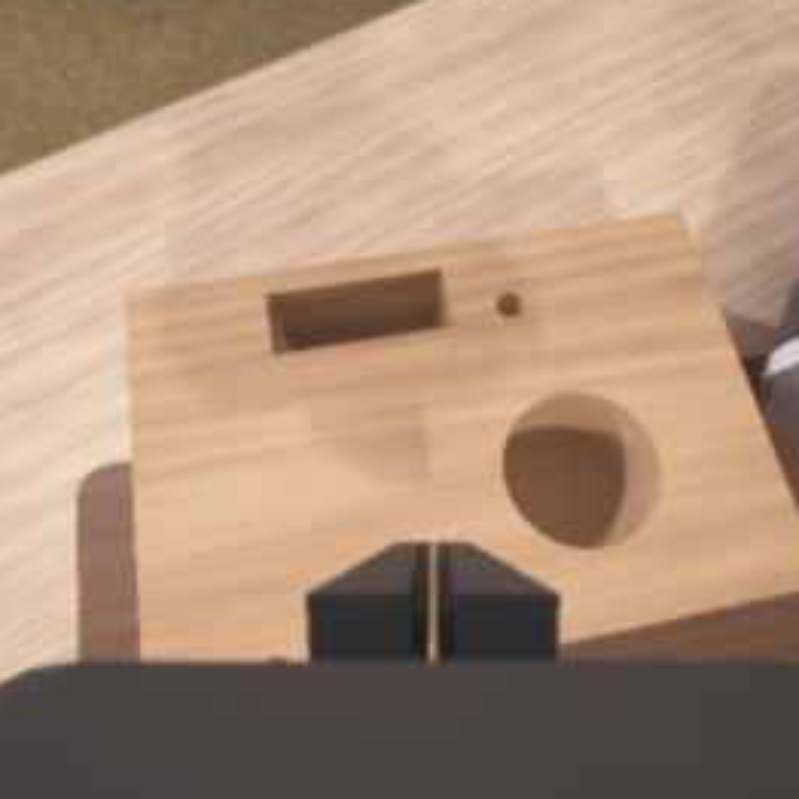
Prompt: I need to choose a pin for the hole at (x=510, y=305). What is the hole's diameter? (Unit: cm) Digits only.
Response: 0.9

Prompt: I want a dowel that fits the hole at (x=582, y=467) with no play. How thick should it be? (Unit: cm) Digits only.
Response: 4.8

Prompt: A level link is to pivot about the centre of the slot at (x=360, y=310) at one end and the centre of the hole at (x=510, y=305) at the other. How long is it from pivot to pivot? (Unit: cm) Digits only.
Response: 4.8

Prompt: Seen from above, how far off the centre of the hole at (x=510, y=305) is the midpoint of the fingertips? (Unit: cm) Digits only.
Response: 9.0

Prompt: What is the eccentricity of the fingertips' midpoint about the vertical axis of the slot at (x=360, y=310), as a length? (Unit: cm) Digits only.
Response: 8.6

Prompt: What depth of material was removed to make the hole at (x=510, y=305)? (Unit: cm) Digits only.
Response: 0.7

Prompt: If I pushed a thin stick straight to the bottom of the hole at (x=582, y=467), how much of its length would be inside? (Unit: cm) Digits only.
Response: 3.8

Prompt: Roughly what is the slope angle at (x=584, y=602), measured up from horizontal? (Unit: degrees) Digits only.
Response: 0

